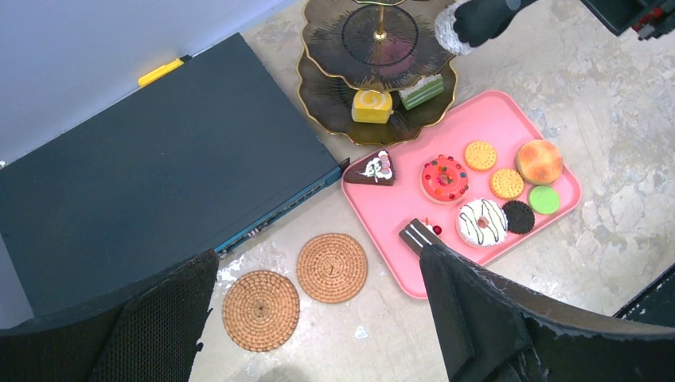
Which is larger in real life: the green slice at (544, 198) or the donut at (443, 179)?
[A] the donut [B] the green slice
[A]
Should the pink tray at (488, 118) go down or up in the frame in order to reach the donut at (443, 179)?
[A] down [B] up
[A]
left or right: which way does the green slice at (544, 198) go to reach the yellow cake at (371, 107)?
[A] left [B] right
[A]
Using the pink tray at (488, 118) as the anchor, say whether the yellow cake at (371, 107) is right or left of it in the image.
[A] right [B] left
[B]
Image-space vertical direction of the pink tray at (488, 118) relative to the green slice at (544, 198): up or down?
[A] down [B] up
[B]
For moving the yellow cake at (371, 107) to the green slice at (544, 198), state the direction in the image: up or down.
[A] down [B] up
[A]
